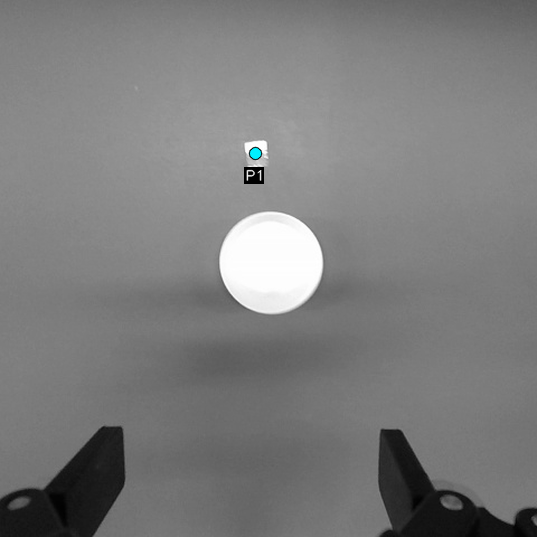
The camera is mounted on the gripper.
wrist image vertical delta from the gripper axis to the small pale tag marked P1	up: 0.175 m
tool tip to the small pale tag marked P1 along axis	0.380 m
